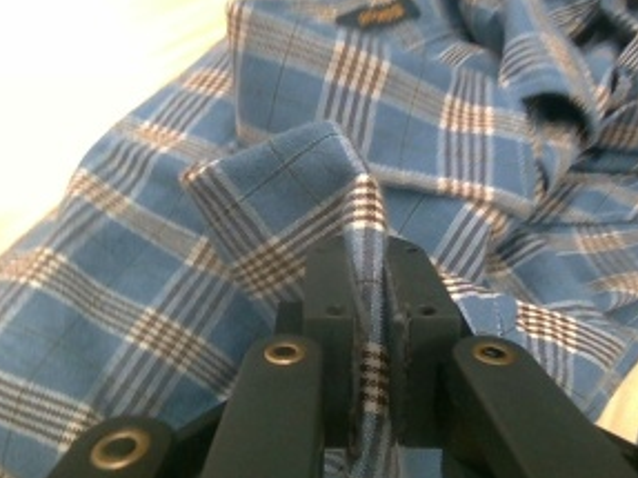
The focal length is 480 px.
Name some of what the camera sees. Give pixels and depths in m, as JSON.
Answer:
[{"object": "collar label", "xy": [381, 14], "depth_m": 0.215}]

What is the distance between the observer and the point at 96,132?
24.1 centimetres

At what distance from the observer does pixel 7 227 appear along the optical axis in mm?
203

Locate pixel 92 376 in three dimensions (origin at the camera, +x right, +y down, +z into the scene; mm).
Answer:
(-53, 33, 112)

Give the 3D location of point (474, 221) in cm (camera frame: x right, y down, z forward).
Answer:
(5.1, -0.6, 15.8)

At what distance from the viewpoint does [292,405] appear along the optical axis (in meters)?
0.061

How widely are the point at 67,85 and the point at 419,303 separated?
253mm

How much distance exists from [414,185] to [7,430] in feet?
0.427

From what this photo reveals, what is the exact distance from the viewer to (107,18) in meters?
0.299

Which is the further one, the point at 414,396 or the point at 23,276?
the point at 23,276

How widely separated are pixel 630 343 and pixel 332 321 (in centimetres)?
17.4

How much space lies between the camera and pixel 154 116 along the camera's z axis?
0.170m

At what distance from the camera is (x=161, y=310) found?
128 millimetres

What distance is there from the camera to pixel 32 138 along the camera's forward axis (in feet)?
0.768

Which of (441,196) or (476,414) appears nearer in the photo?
(476,414)

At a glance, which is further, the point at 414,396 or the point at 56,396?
the point at 56,396

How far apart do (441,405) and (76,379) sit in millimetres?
83

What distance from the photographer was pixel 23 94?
25.2 cm
